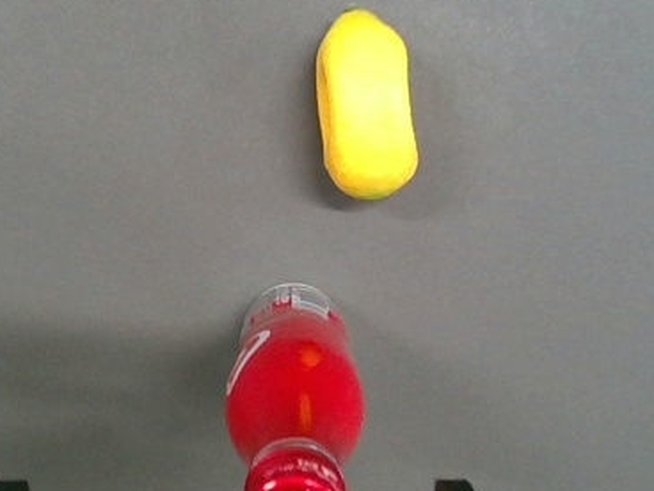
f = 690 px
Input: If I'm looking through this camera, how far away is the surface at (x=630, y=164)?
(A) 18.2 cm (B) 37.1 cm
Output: (B) 37.1 cm
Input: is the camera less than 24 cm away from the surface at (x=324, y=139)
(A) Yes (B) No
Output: (B) No
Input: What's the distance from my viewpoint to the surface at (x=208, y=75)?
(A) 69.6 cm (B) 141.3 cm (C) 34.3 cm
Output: (C) 34.3 cm
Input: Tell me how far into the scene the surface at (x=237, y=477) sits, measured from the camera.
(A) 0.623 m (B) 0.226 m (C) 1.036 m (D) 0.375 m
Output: (D) 0.375 m
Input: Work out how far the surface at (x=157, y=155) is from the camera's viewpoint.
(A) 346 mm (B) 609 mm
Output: (A) 346 mm
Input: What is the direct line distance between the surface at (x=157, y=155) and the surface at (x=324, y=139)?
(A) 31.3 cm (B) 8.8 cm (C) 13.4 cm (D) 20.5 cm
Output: (B) 8.8 cm
